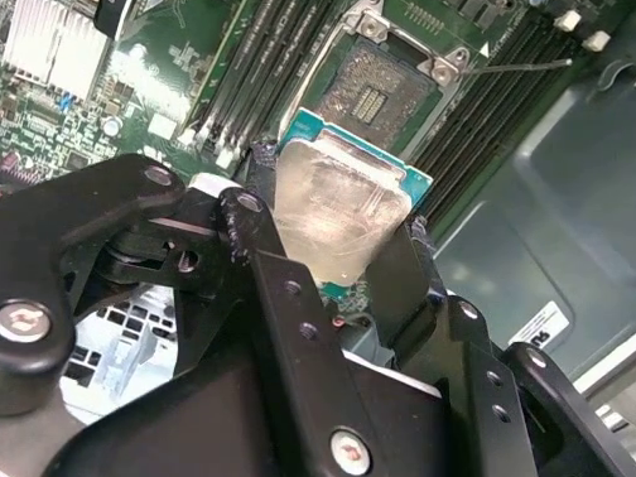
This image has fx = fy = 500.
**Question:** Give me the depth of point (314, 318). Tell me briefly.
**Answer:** The camera depth at point (314, 318) is 8.3 cm.

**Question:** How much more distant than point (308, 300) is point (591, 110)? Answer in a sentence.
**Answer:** With point (308, 300) set to zero depth, point (591, 110) sits at 18.0 cm.

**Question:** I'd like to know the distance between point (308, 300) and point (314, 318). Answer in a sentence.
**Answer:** Point (314, 318) lies at a distance from point (308, 300) of about 0.4 cm.

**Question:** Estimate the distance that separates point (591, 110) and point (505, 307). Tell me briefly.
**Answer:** Between point (591, 110) and point (505, 307), the distance is 11.4 cm.

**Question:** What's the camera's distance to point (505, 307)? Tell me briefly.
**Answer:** Judging by eye, point (505, 307) is 25.6 cm from the camera.

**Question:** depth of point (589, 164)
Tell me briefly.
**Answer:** The camera is separated from point (589, 164) by 24.9 cm.

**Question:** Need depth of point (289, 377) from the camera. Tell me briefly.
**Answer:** Point (289, 377) lies at roughly 6.8 cm from the camera.

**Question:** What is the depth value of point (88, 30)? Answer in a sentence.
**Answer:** From where the picture was taken, point (88, 30) is about 24.2 cm away.

